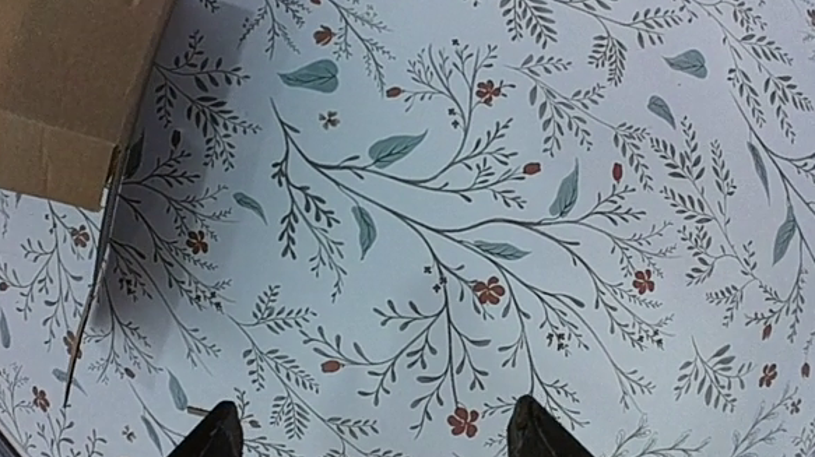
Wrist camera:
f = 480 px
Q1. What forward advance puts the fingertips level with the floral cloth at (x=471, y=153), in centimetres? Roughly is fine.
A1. 17

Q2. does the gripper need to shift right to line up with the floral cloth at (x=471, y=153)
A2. yes

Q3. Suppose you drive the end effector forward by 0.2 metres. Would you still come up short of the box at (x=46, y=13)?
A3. no

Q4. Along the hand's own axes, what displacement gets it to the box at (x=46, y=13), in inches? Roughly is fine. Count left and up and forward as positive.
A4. 5, 3, 4

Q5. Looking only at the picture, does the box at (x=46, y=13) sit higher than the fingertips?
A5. yes

